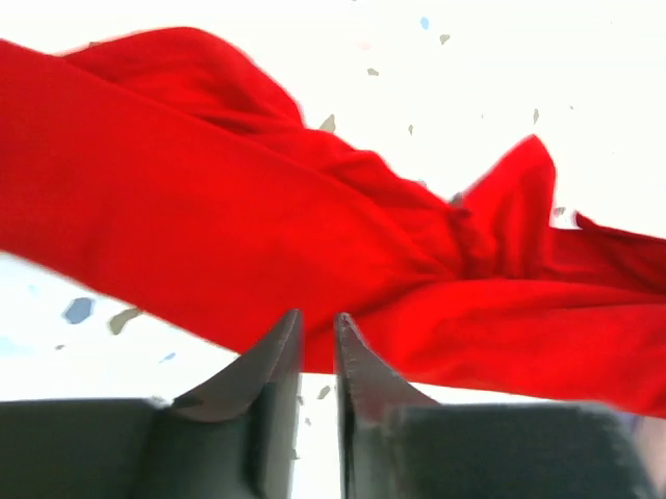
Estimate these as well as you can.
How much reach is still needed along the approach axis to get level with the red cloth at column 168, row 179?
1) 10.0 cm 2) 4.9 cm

1

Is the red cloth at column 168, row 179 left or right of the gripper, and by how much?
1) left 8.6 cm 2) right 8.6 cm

1

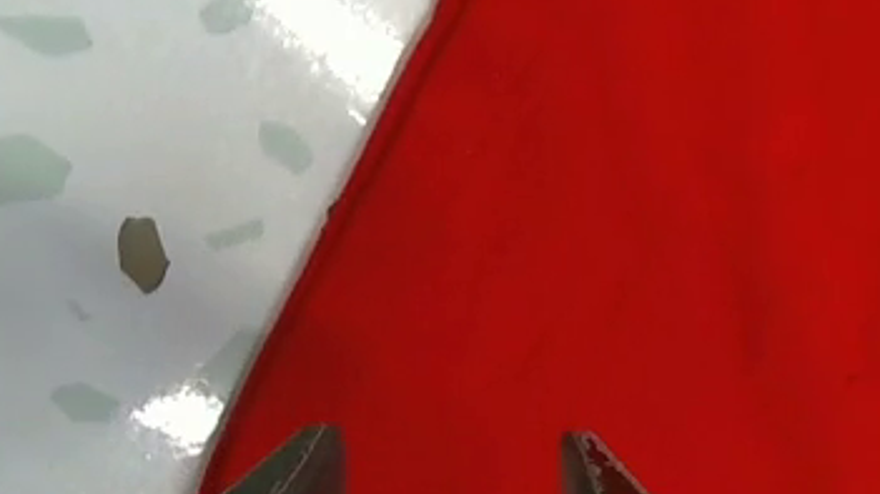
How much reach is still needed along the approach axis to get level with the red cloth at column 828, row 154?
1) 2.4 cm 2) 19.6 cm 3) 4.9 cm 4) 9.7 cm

4

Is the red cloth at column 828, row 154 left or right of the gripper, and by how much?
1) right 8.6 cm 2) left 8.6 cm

1

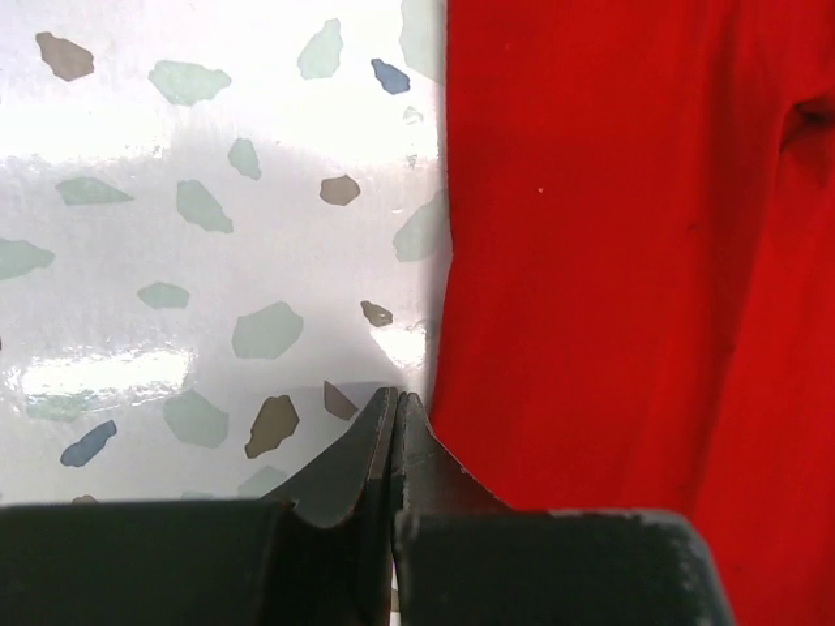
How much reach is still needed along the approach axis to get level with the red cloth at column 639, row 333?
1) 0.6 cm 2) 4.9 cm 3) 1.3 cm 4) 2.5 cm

4

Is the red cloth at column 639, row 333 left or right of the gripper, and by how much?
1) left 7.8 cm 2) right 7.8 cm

2

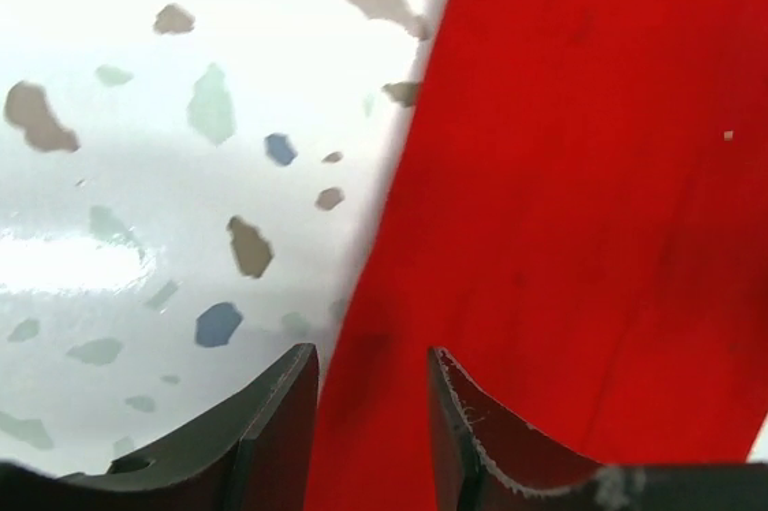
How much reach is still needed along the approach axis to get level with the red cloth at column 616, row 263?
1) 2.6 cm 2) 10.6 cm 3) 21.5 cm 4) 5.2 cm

4

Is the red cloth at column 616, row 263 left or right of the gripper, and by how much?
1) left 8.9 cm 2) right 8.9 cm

2

